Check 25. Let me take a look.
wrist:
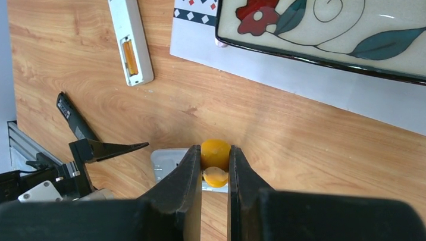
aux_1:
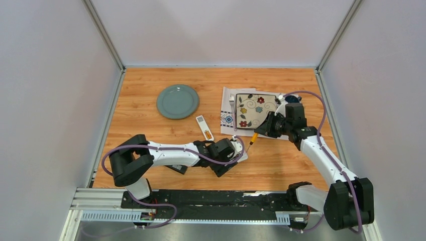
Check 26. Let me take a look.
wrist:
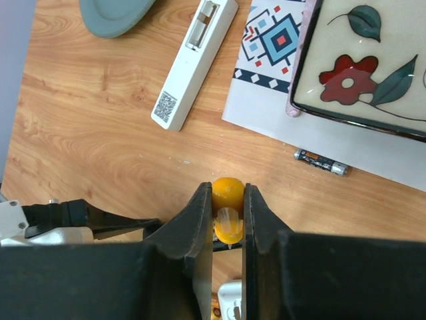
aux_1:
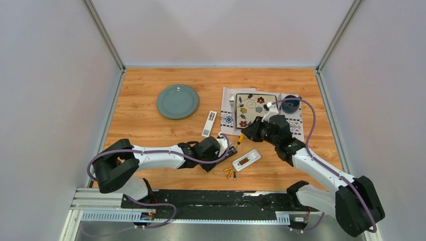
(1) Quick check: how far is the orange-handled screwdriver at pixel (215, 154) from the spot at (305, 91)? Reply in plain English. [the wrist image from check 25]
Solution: A straight line from the orange-handled screwdriver at pixel (215, 154) to the spot at (305, 91) would be 0.126 m long.
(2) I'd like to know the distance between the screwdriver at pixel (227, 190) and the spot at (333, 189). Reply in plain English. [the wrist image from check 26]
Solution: The vector from the screwdriver at pixel (227, 190) to the spot at (333, 189) has a length of 0.125 m.
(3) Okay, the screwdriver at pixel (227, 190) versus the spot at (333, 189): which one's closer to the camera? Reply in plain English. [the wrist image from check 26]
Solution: Of the screwdriver at pixel (227, 190) and the spot at (333, 189), nearest the camera position is the screwdriver at pixel (227, 190).
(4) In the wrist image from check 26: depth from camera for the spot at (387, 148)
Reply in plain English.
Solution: Relative to the camera, the spot at (387, 148) sits at a depth of 0.194 m.
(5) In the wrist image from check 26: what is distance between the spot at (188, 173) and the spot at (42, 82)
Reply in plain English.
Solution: Measured in 3D, the distance from the spot at (188, 173) to the spot at (42, 82) is 0.422 m.
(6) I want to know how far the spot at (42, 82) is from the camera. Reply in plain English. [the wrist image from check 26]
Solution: From the lens, the spot at (42, 82) is about 0.562 m away.
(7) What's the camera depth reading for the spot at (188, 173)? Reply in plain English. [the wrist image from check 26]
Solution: The spot at (188, 173) appears at a camera distance of 0.316 m.
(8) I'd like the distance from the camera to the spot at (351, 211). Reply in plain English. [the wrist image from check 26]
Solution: The range from the camera to the spot at (351, 211) is 0.211 m.
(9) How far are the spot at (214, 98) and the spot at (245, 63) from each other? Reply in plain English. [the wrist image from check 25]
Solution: Going straight from the spot at (214, 98) to the spot at (245, 63) covers 0.054 m.
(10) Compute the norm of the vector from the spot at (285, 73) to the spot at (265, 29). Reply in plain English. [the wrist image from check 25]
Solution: The Euclidean distance from the spot at (285, 73) to the spot at (265, 29) measures 0.042 m.
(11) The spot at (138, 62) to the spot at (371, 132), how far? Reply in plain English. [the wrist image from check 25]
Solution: The direct distance between the spot at (138, 62) and the spot at (371, 132) works out to 0.263 m.
